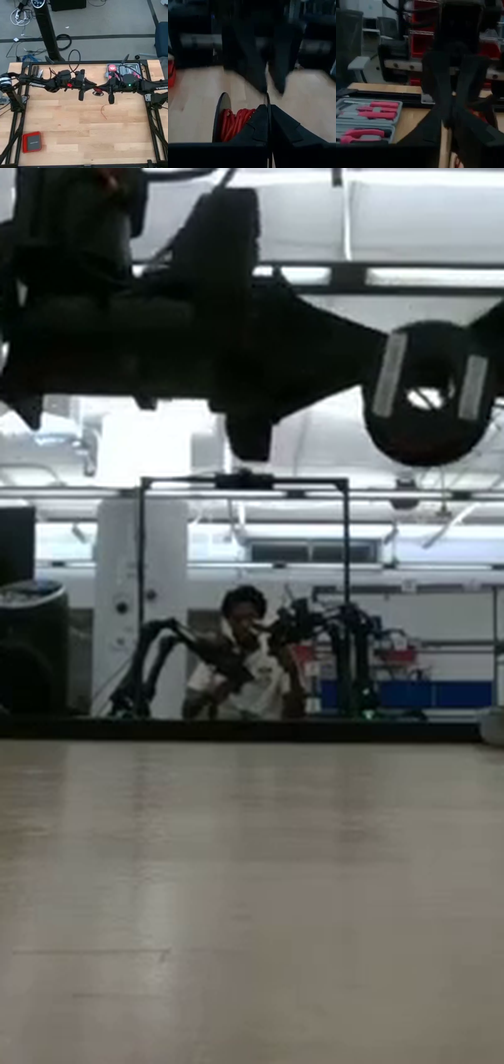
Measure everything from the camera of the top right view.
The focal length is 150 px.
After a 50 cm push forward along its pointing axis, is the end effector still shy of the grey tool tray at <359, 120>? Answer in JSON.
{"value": false}
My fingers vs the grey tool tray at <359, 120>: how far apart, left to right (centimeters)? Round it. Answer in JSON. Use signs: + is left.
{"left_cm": 21}
